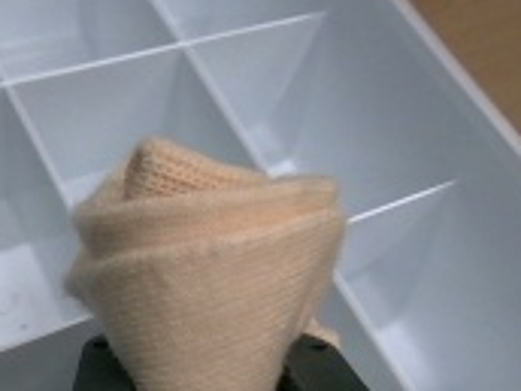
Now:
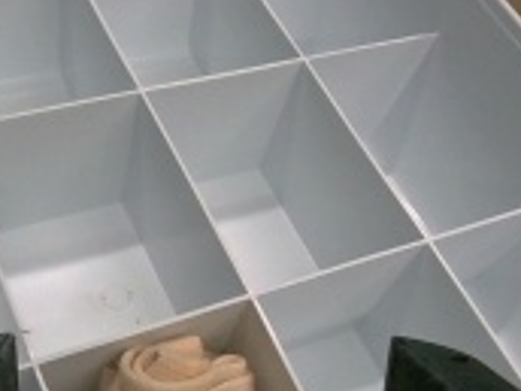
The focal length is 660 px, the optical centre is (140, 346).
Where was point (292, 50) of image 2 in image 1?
[171, 34]
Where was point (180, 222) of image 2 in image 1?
[55, 223]
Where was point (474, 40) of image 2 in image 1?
[358, 20]
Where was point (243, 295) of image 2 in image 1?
hidden
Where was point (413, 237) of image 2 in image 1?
hidden
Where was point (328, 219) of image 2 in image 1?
hidden
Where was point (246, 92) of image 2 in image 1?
[125, 80]
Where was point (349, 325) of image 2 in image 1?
hidden
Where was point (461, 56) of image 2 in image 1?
[348, 36]
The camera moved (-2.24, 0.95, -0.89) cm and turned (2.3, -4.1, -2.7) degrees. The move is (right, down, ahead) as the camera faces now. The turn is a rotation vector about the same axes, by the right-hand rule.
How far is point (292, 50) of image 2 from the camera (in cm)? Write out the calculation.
Same point in image 1: (171, 34)
Lens distortion: small
Corrected for the turn = (171, 34) rotated by (-2.3, 4.1, 2.7) degrees = (232, 67)
Shift in x = 232 - 292 = -60 px
Pixels from centre = 232 - 140 = 92 px
Depth = (focal length * move right - pixels from centre * move ahead) / shift = (660 * (-2.24) - 92 * (-0.89)) / (-60) = (-1478.4 - (-81.88)) / (-60) = -1396.52 / (-60) = 23.3 cm
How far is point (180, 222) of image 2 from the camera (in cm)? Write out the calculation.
Same point in image 1: (55, 223)
Lens distortion: small
Corrected for the turn = (55, 223) rotated by (-2.3, 4.1, 2.7) degrees = (108, 248)
Shift in x = 108 - 180 = -72 px
Pixels from centre = 108 - 140 = -32 px
Depth = (focal length * move right - pixels from centre * move ahead) / shift = (660 * (-2.24) - (-32) * (-0.89)) / (-72) = (-1478.4 - 28.48) / (-72) = -1506.88 / (-72) = 20.9 cm
